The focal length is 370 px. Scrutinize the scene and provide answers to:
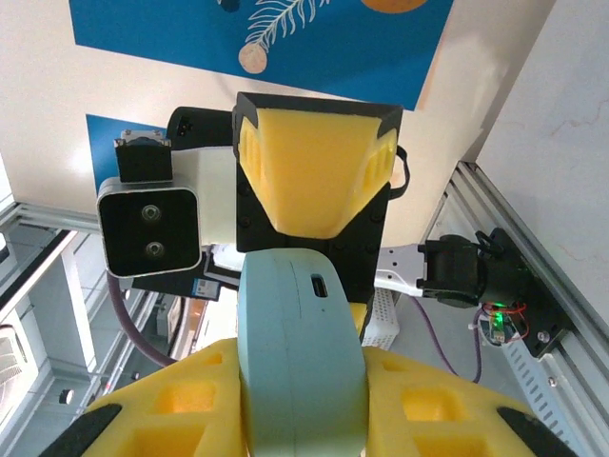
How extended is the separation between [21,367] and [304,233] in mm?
3906

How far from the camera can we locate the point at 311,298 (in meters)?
0.084

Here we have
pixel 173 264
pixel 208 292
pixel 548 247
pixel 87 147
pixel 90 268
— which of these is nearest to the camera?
pixel 173 264

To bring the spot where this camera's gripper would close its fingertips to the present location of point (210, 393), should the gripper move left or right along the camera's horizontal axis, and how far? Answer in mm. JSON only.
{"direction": "left", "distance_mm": 19}

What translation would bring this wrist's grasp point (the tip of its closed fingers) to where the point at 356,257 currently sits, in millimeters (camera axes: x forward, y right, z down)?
(81, 24, -20)

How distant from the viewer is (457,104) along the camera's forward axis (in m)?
0.686

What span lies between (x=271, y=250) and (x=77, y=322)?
15.629 ft

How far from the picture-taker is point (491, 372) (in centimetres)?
55.6

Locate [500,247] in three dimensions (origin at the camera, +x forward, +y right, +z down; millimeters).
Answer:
(556, 298, 30)

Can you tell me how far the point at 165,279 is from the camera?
974 mm

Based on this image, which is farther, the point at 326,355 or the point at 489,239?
the point at 489,239

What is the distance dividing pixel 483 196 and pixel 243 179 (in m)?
0.586

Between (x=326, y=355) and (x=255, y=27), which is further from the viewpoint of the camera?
(x=255, y=27)

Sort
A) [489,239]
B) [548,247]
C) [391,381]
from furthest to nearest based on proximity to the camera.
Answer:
[489,239], [548,247], [391,381]

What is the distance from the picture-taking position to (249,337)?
0.244 ft

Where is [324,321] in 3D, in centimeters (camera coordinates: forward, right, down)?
(8.0, 0.5, 2.0)

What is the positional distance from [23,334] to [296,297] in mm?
3935

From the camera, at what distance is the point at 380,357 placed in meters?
0.081

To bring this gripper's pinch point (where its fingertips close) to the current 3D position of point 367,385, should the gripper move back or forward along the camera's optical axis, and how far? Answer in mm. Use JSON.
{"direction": "back", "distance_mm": 23}

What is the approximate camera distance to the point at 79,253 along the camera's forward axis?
409.1cm

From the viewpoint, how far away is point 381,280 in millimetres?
491

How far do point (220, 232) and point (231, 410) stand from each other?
132mm

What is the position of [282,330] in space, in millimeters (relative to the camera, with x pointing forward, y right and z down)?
(76, -4, 21)

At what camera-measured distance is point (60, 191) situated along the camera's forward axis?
31.95 inches

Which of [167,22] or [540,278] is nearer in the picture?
[540,278]

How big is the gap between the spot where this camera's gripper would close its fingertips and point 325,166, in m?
0.050

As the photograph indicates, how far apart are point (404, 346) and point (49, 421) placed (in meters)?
5.031
